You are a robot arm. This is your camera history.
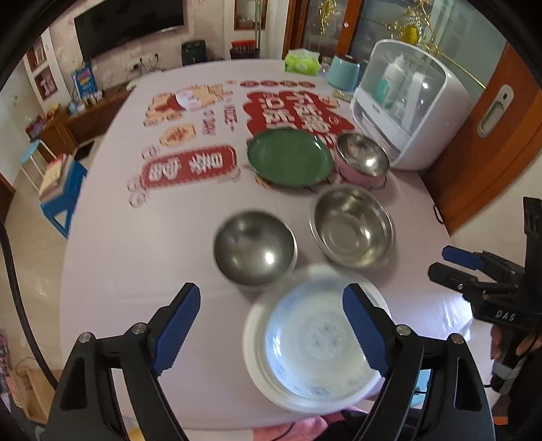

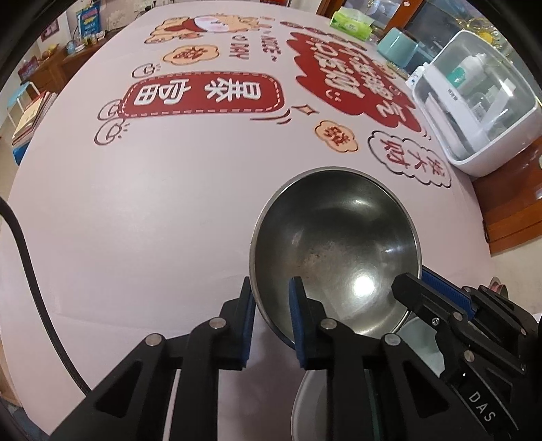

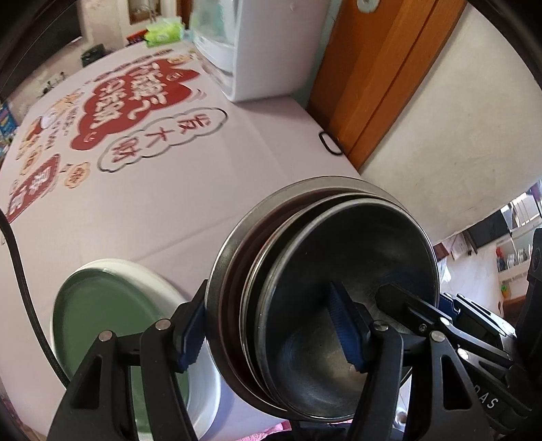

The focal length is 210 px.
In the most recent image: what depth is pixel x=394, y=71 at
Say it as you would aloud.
one hundred sixty-eight millimetres
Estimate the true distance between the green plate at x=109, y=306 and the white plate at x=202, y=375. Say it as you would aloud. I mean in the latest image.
one hundred six millimetres
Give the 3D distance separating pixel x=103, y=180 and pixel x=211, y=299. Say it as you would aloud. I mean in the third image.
two hundred seventy-four millimetres
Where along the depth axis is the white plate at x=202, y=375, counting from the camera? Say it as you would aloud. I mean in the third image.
one hundred forty-nine millimetres
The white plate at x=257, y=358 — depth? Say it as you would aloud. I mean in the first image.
two hundred forty-three millimetres
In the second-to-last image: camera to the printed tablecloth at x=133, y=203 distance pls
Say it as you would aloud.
one hundred fifty-four millimetres
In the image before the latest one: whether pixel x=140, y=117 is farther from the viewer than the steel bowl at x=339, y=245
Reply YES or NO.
YES
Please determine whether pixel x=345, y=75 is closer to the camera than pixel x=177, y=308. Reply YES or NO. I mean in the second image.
NO
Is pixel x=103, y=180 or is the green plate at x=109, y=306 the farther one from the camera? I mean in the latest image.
pixel x=103, y=180
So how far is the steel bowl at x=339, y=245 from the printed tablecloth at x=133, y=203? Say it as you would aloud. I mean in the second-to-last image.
one hundred sixty-eight millimetres
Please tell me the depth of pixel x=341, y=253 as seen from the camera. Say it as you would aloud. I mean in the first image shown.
three hundred thirty-three millimetres
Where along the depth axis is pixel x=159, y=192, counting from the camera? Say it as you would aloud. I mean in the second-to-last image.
one hundred sixty-two millimetres
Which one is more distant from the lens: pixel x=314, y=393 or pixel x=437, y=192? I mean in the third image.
pixel x=437, y=192
